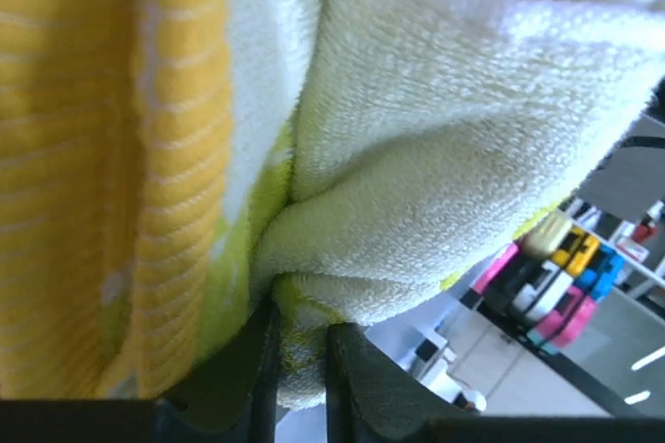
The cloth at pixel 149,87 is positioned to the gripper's left.
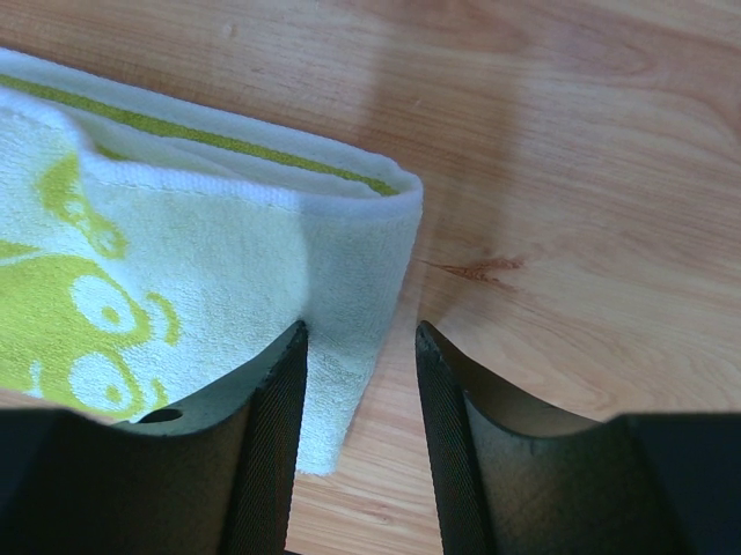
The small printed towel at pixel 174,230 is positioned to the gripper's left.
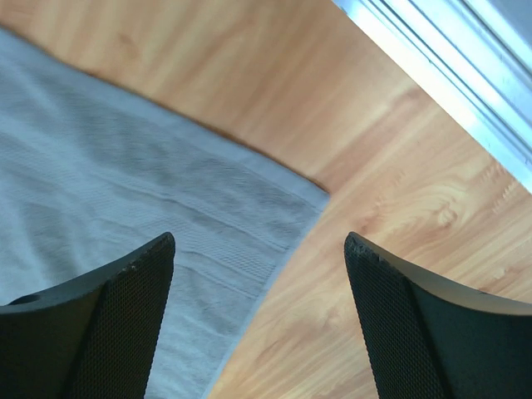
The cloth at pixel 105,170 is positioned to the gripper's left.
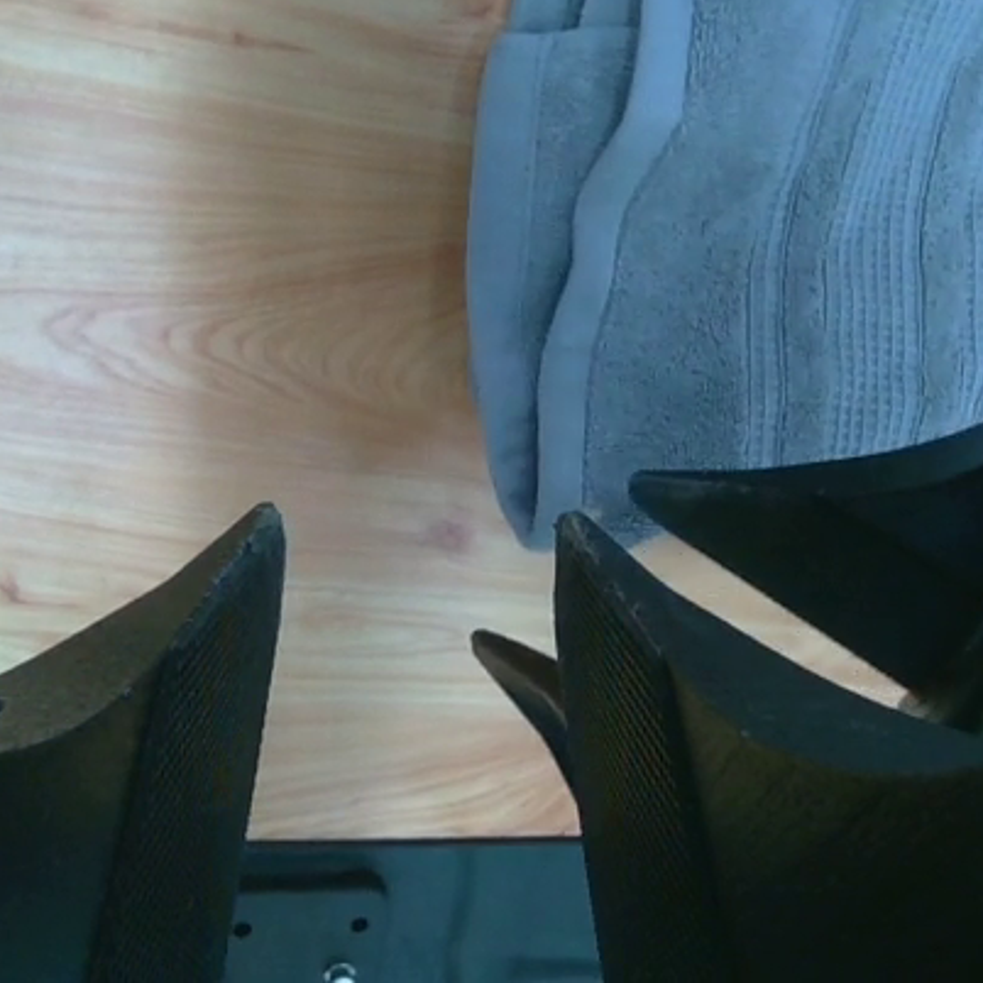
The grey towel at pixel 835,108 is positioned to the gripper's right.
